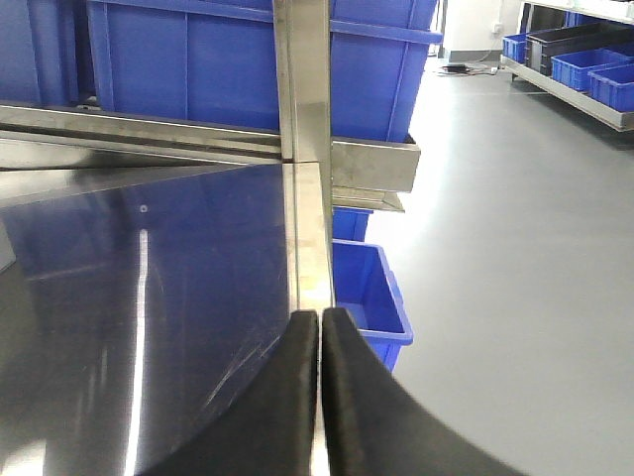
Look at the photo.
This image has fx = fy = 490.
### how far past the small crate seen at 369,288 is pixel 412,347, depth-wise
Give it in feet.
0.6

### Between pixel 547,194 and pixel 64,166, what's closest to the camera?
pixel 64,166

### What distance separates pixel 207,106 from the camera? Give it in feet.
2.3

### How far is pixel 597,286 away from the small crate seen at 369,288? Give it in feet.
3.1

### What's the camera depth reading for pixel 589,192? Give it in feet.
7.8

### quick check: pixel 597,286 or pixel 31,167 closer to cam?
pixel 31,167

